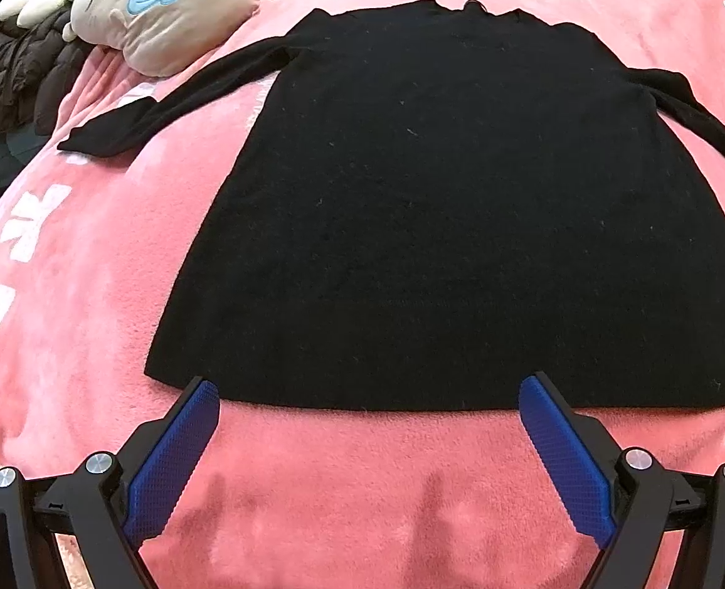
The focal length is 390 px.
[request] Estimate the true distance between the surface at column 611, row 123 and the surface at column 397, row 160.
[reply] Best guess: 203mm.
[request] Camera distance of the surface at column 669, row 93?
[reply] It's about 318mm away.
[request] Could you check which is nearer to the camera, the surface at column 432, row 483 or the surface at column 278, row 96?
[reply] It's the surface at column 432, row 483.
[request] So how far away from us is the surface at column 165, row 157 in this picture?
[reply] I'd estimate 316mm.
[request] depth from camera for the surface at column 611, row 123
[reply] The depth is 263mm.
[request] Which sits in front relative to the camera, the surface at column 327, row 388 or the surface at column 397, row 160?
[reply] Should be the surface at column 327, row 388.
